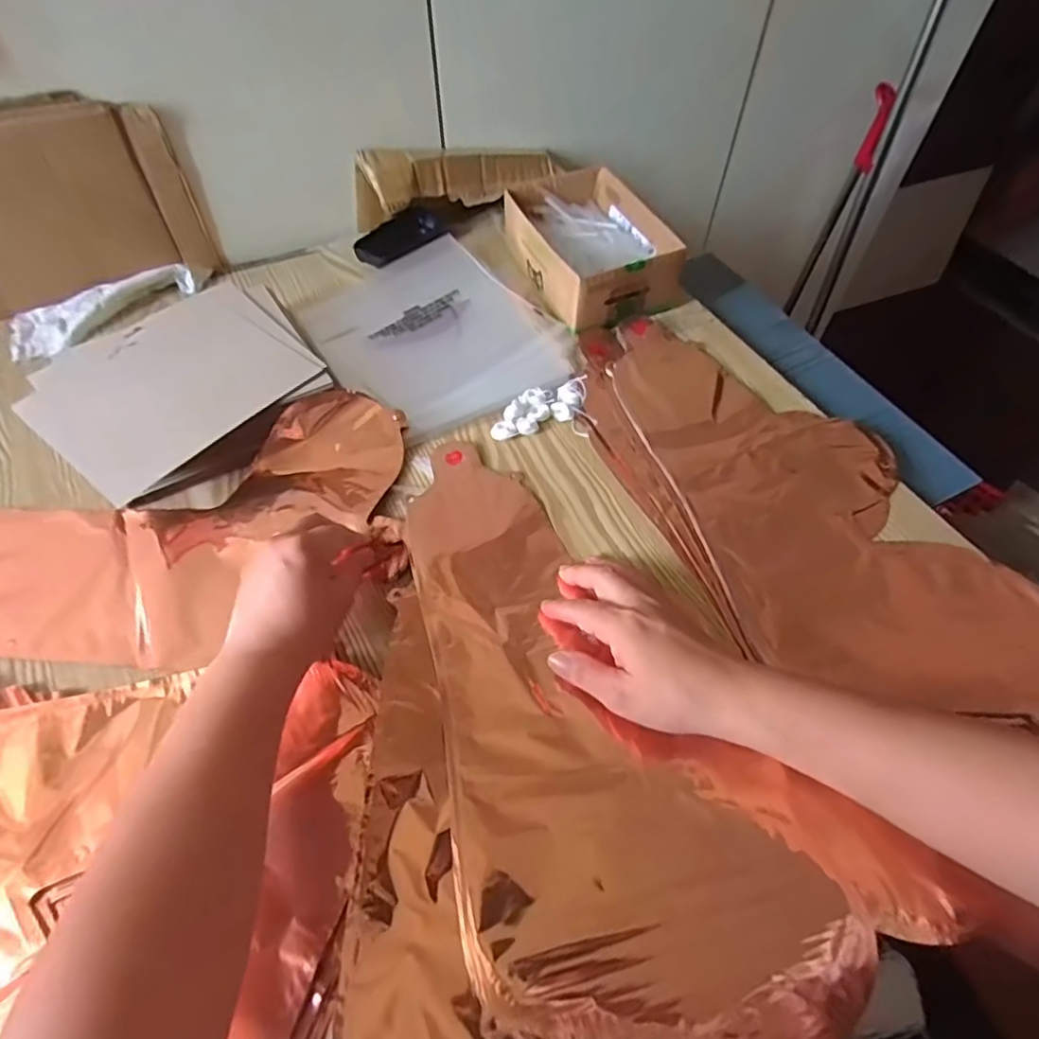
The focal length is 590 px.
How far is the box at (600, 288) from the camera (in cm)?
64.8
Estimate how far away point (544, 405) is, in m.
0.532
